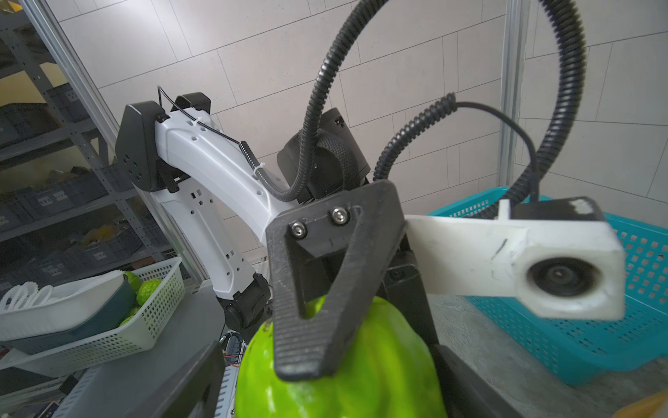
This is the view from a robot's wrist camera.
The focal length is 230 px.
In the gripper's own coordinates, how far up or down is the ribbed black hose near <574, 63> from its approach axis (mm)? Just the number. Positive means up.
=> 100
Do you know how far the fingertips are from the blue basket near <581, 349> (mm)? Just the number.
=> 318
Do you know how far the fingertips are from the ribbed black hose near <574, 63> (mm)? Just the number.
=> 164
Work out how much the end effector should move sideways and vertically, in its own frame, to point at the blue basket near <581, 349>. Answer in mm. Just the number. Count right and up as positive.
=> [269, -132]
